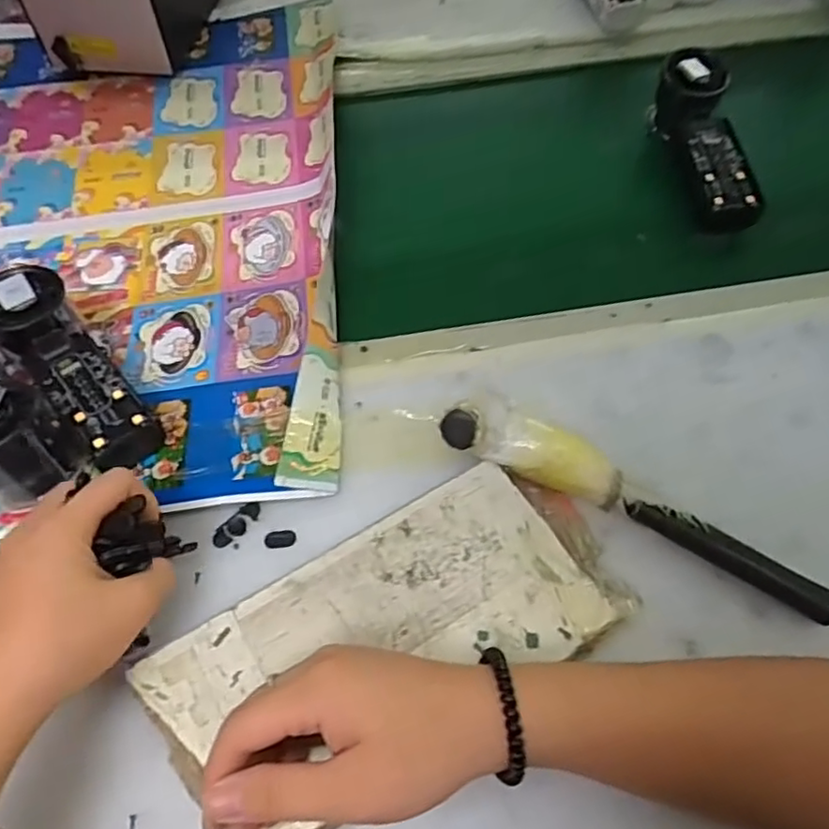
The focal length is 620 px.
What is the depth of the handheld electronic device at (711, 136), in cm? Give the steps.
Opposite edges: (677, 51), (728, 233)
Real size ≈ 14.9 cm
Apparent size = √((728 − 677)² + (233 − 51)²) = 189 px
Distance = focal length × real size ÷ apparent size = 620 × 14.9 ÷ 189 = 48.9 cm
